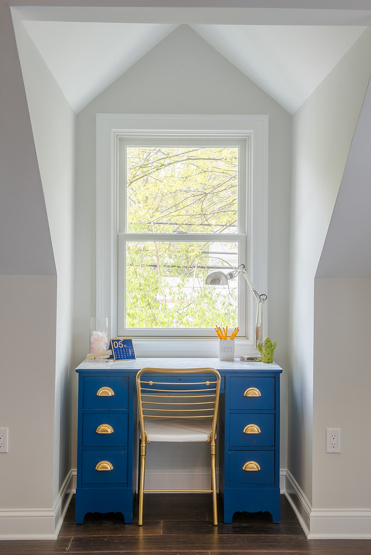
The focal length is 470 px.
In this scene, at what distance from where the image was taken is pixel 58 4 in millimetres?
1697

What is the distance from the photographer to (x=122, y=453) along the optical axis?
2.60 metres

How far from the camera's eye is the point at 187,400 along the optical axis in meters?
2.86

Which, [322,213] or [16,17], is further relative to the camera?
[322,213]

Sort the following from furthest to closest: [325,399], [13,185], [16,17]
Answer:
1. [325,399]
2. [13,185]
3. [16,17]

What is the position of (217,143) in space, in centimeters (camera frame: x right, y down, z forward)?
(21, -90, 316)

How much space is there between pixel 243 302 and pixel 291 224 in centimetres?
61

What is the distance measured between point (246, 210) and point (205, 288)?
0.60 m

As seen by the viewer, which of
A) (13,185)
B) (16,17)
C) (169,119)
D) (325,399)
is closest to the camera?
(16,17)

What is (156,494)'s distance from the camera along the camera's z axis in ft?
9.78

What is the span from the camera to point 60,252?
104 inches

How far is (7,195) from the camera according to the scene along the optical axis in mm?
2154

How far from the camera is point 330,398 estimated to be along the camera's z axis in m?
2.55

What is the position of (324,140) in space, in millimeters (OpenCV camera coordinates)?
(711, -701, 2393)

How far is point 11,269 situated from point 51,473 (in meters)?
1.10

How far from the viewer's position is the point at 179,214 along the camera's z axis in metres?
3.18

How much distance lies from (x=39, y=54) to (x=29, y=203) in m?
0.68

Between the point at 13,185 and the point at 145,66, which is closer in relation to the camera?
the point at 13,185

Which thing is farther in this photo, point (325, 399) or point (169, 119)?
point (169, 119)

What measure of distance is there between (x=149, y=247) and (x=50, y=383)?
112 cm

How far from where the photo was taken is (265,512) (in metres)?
2.72

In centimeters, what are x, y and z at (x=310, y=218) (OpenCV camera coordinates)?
(70, -33, 261)

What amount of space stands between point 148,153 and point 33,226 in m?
1.15
